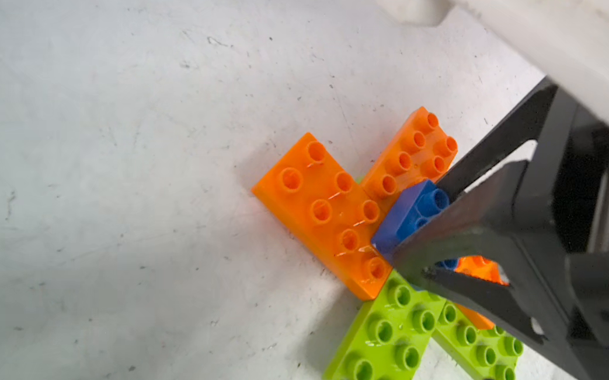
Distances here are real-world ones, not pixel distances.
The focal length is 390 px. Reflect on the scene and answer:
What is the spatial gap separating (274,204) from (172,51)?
7.0 cm

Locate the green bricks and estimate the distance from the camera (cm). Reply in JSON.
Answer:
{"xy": [382, 355], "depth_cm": 15.2}

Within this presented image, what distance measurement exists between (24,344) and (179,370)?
4.0 centimetres

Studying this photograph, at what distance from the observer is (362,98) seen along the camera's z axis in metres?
0.204

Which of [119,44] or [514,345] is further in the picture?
[514,345]

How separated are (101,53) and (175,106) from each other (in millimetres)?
28

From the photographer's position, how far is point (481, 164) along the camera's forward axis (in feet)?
0.457

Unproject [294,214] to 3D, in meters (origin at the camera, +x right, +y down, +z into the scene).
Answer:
(-0.002, 0.008, 0.151)

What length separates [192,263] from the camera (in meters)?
0.150

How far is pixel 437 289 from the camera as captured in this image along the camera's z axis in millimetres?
141

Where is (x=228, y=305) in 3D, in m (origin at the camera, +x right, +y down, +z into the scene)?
(-0.025, 0.038, 0.152)

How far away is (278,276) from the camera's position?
0.162 metres

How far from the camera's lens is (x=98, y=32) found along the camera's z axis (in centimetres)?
15.7

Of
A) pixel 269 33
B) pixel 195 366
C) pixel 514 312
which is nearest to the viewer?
pixel 514 312

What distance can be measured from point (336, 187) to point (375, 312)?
0.160 feet

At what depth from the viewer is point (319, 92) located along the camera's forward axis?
19.3 cm

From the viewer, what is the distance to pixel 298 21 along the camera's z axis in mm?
199

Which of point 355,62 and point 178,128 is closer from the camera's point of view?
point 178,128
